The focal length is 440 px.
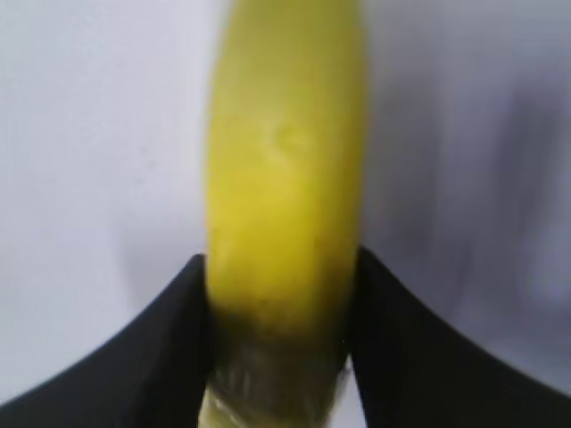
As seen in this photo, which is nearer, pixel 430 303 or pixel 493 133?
pixel 493 133

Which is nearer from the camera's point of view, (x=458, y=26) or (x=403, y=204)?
(x=458, y=26)

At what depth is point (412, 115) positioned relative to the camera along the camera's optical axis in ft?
0.331

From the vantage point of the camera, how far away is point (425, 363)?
71 mm

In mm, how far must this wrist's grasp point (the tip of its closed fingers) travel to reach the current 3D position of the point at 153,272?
42

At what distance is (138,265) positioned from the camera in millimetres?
135

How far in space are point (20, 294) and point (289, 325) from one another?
0.106m

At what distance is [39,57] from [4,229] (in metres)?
0.059

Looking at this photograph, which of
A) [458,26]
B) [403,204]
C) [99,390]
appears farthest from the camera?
[403,204]

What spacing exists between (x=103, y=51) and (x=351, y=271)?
0.077 meters

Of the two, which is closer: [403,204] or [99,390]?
[99,390]

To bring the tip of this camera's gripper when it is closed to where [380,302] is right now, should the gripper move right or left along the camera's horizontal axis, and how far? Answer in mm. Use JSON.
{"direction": "right", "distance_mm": 21}

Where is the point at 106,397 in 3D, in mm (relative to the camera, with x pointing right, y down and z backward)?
(-25, 28, -61)

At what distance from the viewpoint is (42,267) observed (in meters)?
0.141

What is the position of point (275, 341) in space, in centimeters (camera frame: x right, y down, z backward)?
(-0.3, 3.1, -9.6)

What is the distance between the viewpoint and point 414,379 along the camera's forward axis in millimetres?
69

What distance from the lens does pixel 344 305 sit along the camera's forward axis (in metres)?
0.100

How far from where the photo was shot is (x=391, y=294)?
0.094m

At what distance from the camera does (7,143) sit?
0.120 meters

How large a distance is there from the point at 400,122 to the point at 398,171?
0.043ft

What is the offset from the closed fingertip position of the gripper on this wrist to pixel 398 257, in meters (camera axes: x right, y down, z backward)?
(0.032, -0.009, 0.000)

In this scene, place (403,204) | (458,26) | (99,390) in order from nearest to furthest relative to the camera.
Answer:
(99,390)
(458,26)
(403,204)

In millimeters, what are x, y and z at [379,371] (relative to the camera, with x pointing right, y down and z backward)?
(19, 36, -90)

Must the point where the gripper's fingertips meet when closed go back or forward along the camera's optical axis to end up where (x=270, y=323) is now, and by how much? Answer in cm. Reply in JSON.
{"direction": "back", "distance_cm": 2.7}

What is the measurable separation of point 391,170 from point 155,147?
0.061 meters

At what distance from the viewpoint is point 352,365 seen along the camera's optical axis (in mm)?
112
